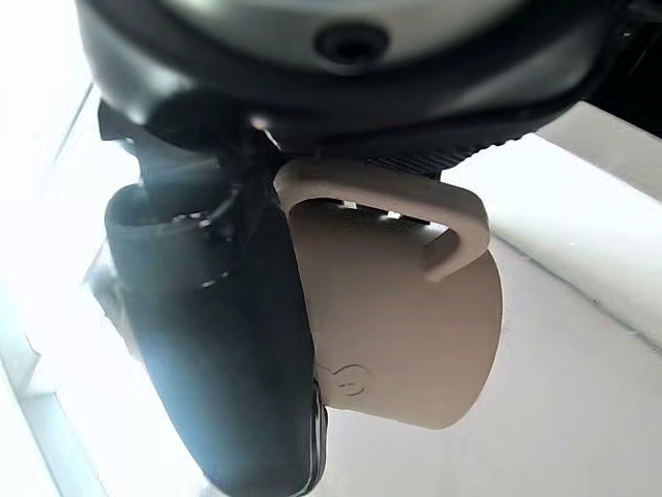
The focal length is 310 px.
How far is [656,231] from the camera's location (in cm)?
31.8

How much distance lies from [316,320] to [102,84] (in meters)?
0.075

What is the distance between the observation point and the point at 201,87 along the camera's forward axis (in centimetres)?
5.0

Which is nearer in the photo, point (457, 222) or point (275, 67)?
point (275, 67)

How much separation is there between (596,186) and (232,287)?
1.307 ft

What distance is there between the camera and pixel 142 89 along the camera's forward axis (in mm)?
48

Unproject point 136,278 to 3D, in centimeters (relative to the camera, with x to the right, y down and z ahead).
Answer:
(-3.3, 0.3, 5.3)

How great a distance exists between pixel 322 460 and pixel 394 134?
0.094m

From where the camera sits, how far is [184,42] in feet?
0.148

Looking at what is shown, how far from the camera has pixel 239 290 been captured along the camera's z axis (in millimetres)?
61

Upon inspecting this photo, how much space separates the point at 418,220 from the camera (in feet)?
0.370

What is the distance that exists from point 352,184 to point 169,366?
2.23 inches

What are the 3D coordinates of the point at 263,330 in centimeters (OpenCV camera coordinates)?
(-1.4, 1.5, 6.5)

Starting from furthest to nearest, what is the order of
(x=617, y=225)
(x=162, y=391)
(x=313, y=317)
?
(x=617, y=225), (x=313, y=317), (x=162, y=391)

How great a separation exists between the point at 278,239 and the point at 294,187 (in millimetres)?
19

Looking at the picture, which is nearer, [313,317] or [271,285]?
[271,285]

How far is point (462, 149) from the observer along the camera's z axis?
6.6 centimetres

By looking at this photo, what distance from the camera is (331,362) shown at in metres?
0.102

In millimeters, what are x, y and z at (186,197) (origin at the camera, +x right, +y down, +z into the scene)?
(-25, -11, 54)

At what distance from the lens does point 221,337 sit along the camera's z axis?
63 millimetres

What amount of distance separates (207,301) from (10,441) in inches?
66.98

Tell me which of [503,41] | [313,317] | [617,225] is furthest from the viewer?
[617,225]

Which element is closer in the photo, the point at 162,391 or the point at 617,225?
the point at 162,391
